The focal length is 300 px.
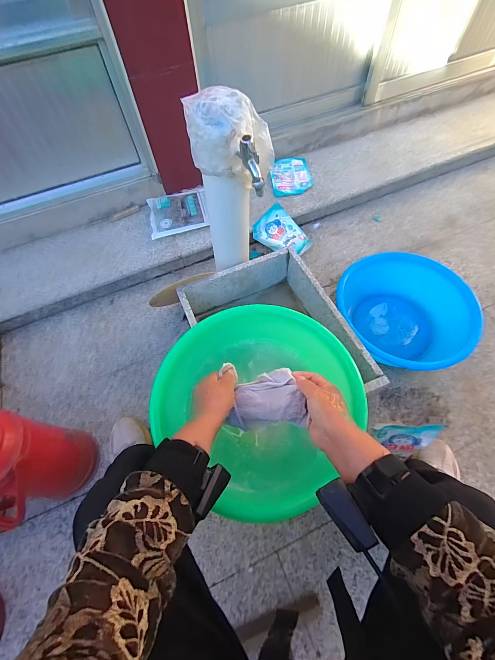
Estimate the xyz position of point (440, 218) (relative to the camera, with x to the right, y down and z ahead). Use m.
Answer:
(0.768, -0.443, 1.178)

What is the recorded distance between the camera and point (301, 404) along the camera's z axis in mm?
462

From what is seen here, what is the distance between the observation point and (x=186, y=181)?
112.6 cm

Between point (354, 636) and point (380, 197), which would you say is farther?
point (380, 197)

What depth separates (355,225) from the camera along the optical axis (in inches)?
45.34

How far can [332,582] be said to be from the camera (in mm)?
407

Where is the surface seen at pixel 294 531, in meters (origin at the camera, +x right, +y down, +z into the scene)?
(0.109, 0.470, 0.693)

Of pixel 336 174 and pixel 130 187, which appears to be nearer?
pixel 130 187

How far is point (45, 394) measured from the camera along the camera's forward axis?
0.87m

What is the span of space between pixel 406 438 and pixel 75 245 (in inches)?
45.78

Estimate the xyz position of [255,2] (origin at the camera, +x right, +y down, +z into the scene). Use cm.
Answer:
(2.3, -93.0, 84.2)

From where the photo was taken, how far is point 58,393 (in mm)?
873

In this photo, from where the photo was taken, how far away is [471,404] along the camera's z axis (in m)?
0.81

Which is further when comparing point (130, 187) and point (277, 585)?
point (130, 187)

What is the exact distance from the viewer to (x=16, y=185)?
94.0cm

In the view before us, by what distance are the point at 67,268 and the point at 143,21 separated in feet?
2.36

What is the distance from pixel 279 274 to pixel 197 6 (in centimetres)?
74.3

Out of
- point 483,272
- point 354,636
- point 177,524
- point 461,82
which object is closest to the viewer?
point 177,524

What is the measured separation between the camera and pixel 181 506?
1.066ft

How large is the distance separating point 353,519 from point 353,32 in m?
1.43

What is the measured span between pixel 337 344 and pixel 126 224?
90.4 cm

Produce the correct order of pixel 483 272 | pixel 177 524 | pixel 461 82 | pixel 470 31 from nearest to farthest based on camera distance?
pixel 177 524
pixel 483 272
pixel 470 31
pixel 461 82

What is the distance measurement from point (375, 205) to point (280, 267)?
0.61 meters
